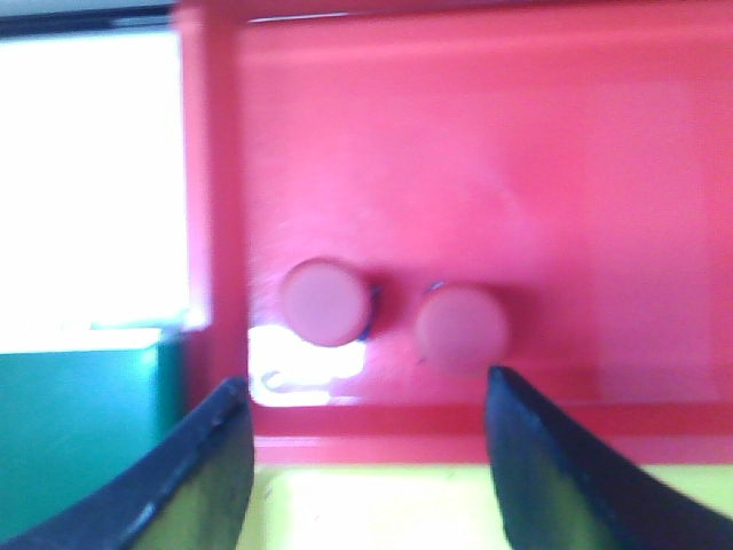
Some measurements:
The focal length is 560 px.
viewer distance to pixel <351, 513> (mm)	293
camera range to pixel <363, 320> (mm)	223
pixel <363, 320> distance from pixel <243, 316> (mm)	99
viewer distance to pixel <557, 86> (mm)	303
dist pixel <557, 86> to pixel <195, 305> (mm)	219
depth at pixel <243, 316> (mm)	298
estimated 3D distance, pixel <474, 392> to pixel <589, 157> (mm)	137
range to pixel <474, 392> (mm)	291
